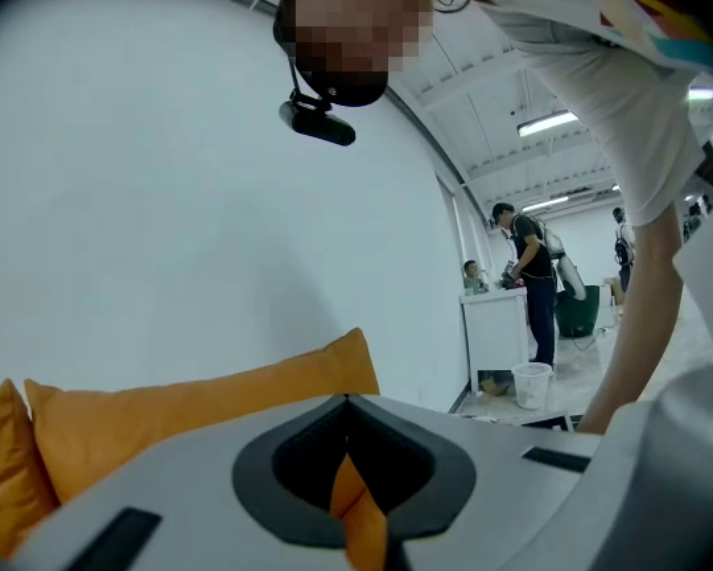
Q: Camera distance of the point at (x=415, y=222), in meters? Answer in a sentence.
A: The distance from the camera to the point at (x=415, y=222) is 1.205 meters.
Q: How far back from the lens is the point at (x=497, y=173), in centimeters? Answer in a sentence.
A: The point at (x=497, y=173) sits 294.0 centimeters from the camera.
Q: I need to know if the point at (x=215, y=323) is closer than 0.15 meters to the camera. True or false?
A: false
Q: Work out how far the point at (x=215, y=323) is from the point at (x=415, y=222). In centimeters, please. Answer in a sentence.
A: In the real scene, the point at (x=215, y=323) and the point at (x=415, y=222) are separated by 117.6 centimeters, point to point.
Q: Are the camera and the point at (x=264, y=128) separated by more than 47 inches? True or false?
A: false
